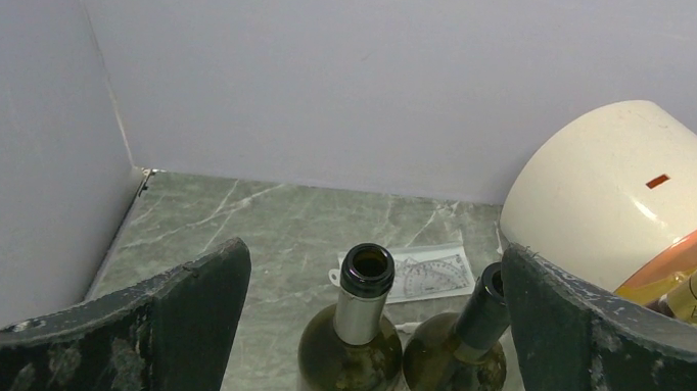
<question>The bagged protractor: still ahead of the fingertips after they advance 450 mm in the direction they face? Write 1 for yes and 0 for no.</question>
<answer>0</answer>
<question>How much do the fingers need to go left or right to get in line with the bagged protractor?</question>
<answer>right by 41 mm</answer>
